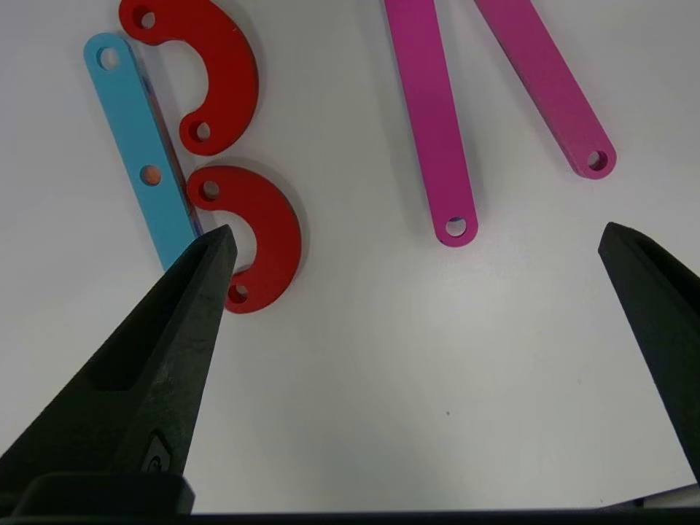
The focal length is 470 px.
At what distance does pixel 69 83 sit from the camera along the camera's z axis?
0.224 metres

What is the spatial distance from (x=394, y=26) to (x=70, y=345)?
227 mm

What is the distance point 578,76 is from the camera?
0.660 feet

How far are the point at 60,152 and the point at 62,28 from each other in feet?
0.180

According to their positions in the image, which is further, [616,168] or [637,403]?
[637,403]

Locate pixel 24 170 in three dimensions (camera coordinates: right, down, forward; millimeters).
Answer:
(-156, -44, 237)

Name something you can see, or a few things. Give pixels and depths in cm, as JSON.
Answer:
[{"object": "blue strip", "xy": [142, 153], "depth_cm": 21.5}]

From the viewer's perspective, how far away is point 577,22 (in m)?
0.196

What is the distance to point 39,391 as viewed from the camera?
0.266 metres

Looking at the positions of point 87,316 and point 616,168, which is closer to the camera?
point 616,168

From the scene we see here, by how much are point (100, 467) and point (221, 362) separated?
0.190 meters

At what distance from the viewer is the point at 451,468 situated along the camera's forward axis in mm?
256

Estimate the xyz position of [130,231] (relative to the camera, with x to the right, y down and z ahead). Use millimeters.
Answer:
(-107, -15, 239)

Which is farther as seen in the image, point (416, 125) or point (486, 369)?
point (486, 369)

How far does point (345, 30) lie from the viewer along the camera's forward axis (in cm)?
20.6

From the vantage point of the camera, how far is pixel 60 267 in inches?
9.73

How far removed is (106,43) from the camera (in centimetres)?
20.5

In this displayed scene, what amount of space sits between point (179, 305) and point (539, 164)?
0.582 feet
